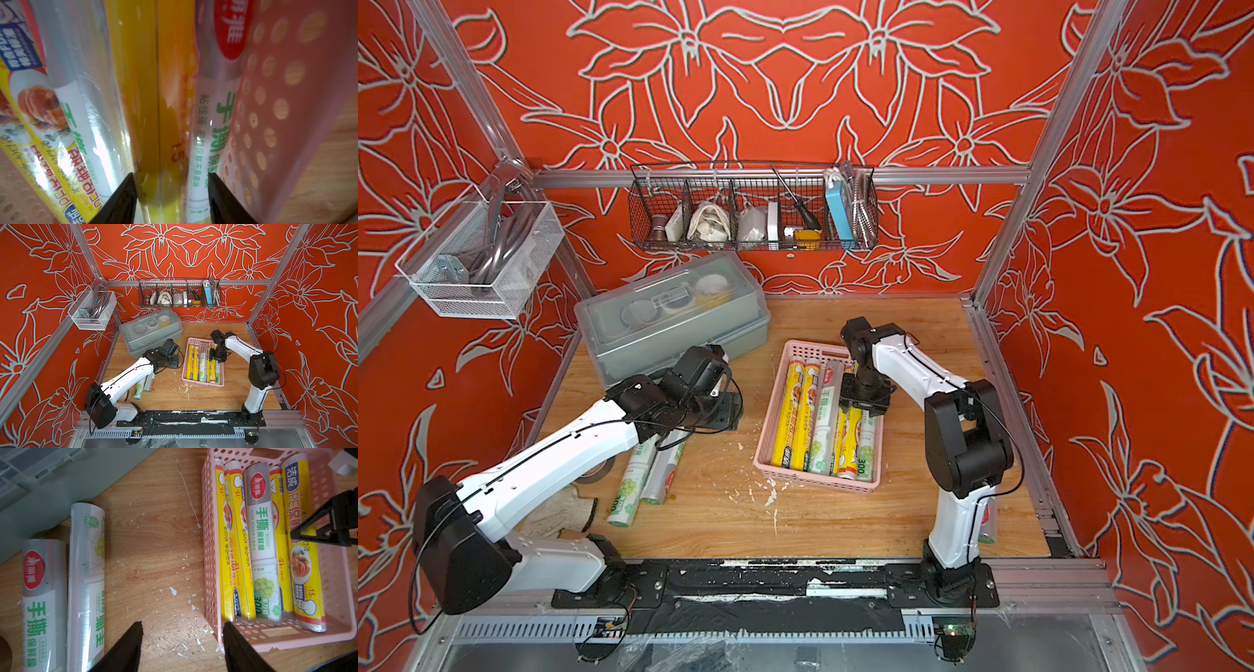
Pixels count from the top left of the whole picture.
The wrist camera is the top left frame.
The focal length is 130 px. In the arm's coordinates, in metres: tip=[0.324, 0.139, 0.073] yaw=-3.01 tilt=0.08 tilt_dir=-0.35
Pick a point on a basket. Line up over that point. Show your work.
Basket: pixel (290, 96)
Going straight down, the gripper lands at: (176, 181)
Offset right in the picture ≈ 0.047 m
Offset up in the picture ≈ 0.069 m
Picture right, in the arm's axes = (cos(yaw), sin(yaw)) = (cos(-3.01), sin(-3.01)) = (-0.991, -0.131)
Picture up, in the arm's axes = (-sin(yaw), cos(yaw)) = (0.131, -0.991)
Move = offset right · picture right + offset up · picture up = 0.047 · (-0.991, -0.131) + 0.069 · (0.131, -0.991) = (-0.038, -0.075) m
New position = tip + move = (0.324, 0.139) + (-0.038, -0.075) = (0.286, 0.064) m
Distance to move = √((-0.038)² + (-0.075)²) = 0.084 m
Lined up before moving (within 0.02 m)? 0.084 ≥ 0.02, so no
